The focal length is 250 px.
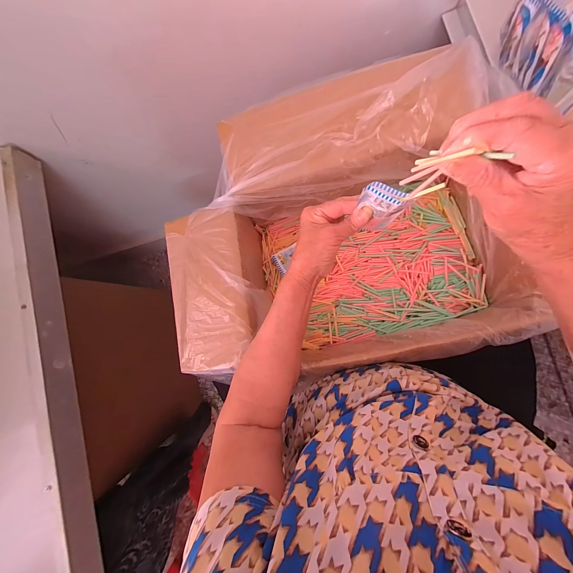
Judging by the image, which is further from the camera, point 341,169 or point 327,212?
point 341,169

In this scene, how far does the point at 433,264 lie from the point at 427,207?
0.11m

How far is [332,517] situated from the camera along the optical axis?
0.18 meters

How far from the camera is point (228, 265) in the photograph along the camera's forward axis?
14.25 inches

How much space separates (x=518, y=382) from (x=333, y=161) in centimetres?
48.3

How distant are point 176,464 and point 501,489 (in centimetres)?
71.1

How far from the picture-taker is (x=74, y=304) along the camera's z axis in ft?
1.59

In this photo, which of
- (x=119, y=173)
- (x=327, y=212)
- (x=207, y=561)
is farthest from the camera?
(x=119, y=173)

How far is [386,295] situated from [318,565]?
367 mm

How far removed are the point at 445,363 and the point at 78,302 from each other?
0.77m

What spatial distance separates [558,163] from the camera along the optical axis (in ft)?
0.51

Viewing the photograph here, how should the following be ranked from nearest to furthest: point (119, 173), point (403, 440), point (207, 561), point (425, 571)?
point (425, 571) < point (207, 561) < point (403, 440) < point (119, 173)

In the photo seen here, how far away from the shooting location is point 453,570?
150 mm

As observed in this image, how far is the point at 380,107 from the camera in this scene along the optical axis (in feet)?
1.07

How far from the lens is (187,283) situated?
0.36 meters

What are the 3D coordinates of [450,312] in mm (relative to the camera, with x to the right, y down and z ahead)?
(280, 45, 419)

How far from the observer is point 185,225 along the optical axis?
378 millimetres

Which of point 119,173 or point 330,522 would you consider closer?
point 330,522

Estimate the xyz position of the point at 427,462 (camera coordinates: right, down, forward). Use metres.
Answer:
(0.127, 0.159, 0.221)

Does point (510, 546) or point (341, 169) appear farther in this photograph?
point (341, 169)

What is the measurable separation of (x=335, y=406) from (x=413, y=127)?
0.38 meters

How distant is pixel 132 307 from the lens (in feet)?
2.42

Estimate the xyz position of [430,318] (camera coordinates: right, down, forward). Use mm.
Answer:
(249, 55, 425)
